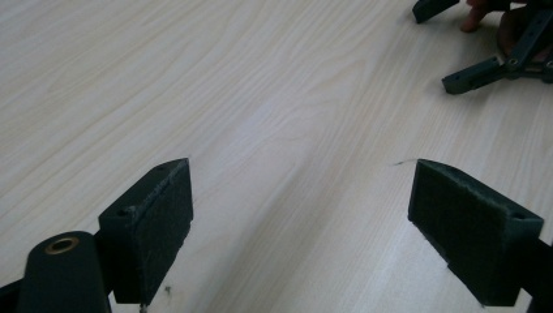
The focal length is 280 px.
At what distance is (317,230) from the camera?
7.54 inches

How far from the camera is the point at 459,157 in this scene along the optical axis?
0.227 m

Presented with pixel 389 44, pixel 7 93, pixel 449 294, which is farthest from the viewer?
pixel 389 44

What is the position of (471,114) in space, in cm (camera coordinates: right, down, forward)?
(17.2, -3.8, 24.8)

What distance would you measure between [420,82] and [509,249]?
22.9 centimetres

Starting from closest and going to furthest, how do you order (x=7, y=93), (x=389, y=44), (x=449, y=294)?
(x=449, y=294) → (x=7, y=93) → (x=389, y=44)

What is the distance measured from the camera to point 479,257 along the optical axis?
7.0 centimetres

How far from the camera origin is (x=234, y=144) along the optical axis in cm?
21.4

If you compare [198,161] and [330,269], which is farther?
[198,161]

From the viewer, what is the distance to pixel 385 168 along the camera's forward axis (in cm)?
21.6

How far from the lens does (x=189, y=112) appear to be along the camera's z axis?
0.224 metres

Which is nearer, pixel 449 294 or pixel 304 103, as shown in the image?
pixel 449 294

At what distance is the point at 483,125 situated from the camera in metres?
0.243

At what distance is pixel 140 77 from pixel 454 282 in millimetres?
279

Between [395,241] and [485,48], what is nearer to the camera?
[395,241]

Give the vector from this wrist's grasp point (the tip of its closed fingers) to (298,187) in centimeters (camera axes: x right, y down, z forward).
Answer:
(0.6, 1.4, 9.0)

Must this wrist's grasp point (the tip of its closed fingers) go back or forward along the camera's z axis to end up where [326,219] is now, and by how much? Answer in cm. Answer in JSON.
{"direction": "forward", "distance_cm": 8.1}

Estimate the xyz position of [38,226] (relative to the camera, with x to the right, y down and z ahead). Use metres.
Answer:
(-0.151, 0.044, 0.178)

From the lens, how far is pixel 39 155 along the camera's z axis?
0.650ft

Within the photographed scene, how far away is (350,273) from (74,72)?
0.863ft

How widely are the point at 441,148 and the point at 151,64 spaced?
9.93 inches

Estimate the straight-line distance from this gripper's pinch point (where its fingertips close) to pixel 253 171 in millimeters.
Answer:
96

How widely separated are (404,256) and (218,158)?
0.146 m

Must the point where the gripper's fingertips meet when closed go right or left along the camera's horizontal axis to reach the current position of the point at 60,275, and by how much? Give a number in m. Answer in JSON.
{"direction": "left", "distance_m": 0.050}

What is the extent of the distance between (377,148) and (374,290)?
104 millimetres

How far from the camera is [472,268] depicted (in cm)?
7.2

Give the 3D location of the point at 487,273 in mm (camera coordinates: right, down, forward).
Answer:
(51, 28, 68)
